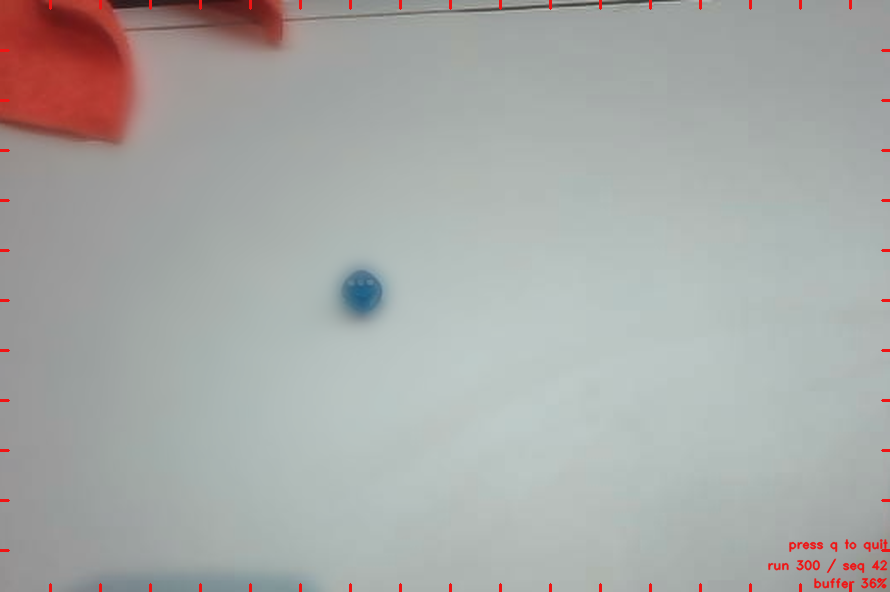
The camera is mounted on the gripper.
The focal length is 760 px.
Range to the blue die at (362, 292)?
0.280 metres or so.
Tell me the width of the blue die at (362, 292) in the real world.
0.016 metres or so.
